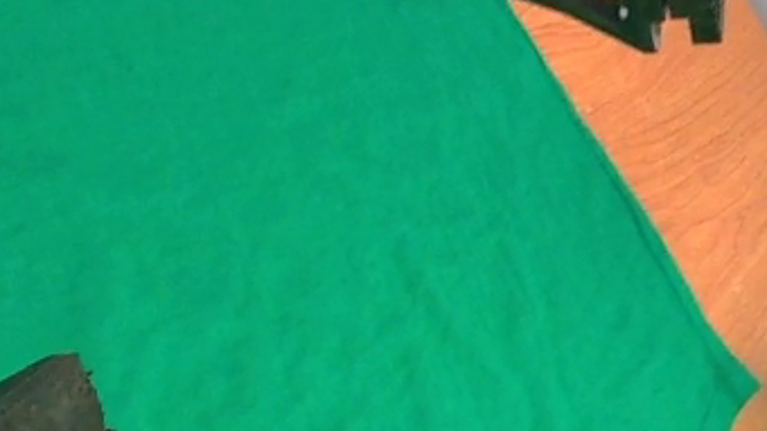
(1) After the wrist spins the camera 180 degrees about its viewing axis, where does the clothing at column 131, row 116 appear, right or left?
Solution: right
(2) Suppose the image were accidentally flipped top-to-bottom. On which side of centre would the clothing at column 131, row 116 then be, right or left?
Solution: left
